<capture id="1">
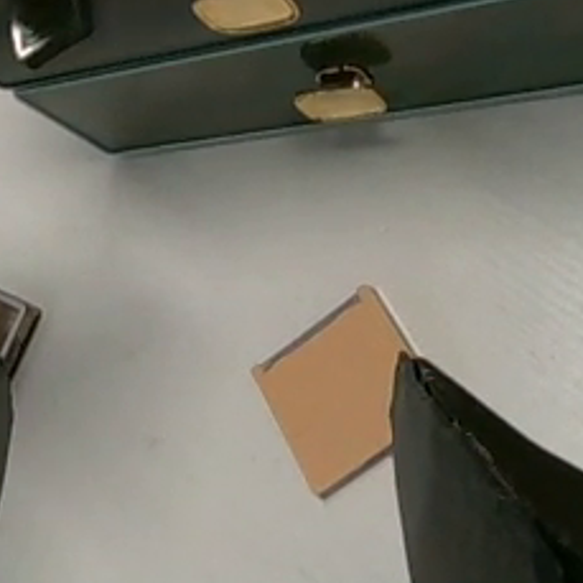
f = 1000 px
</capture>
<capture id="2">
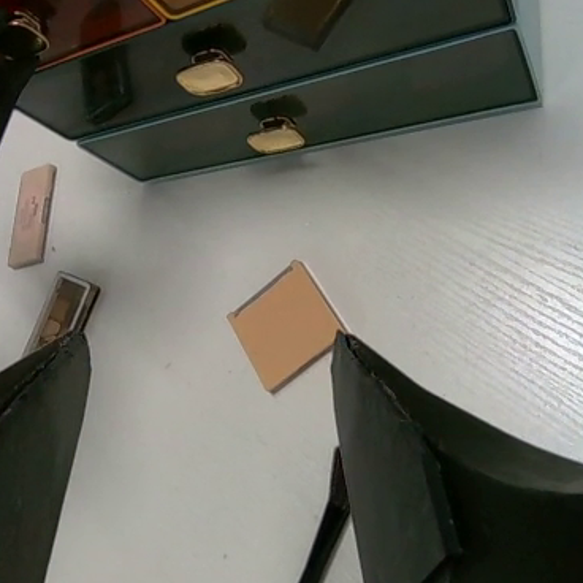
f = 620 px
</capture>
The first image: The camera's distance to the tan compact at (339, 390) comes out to 434 mm.
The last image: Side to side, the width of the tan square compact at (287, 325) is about 70 mm.
